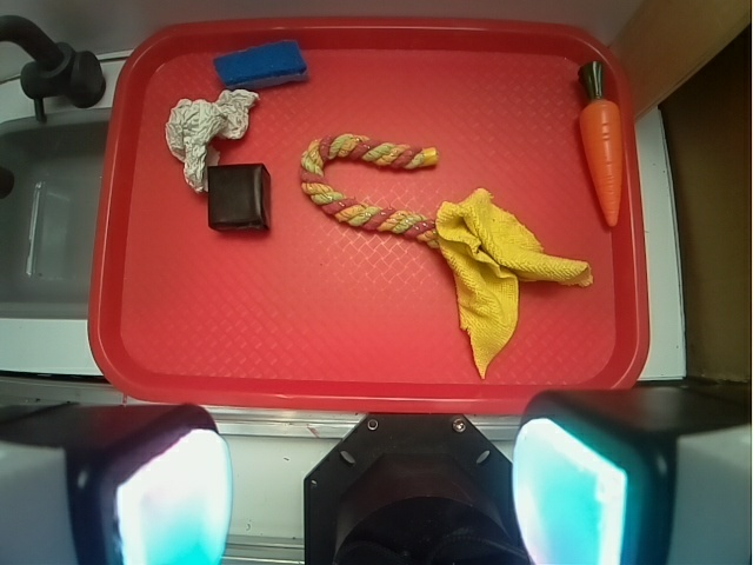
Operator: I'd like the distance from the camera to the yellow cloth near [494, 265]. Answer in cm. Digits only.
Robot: 28.3
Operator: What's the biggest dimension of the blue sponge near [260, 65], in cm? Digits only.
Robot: 7.6
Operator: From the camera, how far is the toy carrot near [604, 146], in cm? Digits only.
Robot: 30.0
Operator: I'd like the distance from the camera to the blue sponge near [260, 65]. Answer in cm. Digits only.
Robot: 32.1
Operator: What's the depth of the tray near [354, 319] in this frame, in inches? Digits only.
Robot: 12.4
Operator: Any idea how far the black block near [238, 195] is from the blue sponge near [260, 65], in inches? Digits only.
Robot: 4.8
